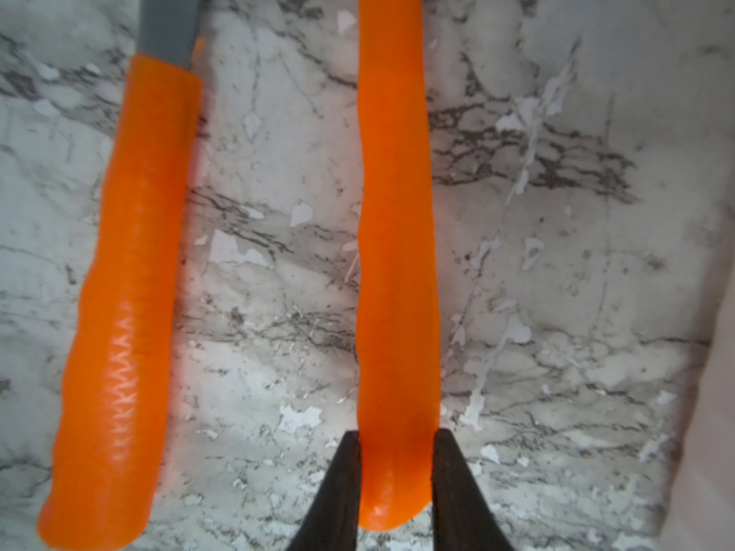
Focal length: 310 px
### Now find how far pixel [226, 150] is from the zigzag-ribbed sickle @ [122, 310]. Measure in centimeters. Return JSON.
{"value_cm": 4.9}

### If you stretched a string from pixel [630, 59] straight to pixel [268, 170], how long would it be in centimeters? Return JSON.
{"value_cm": 10.0}

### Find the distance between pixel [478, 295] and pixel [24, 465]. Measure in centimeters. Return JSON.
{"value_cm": 17.7}

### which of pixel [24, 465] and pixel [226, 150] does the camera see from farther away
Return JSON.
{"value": "pixel [24, 465]"}

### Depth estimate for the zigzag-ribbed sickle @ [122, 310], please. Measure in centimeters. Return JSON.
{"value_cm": 8.9}

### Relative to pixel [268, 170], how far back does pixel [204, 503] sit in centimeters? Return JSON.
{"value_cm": 3.9}

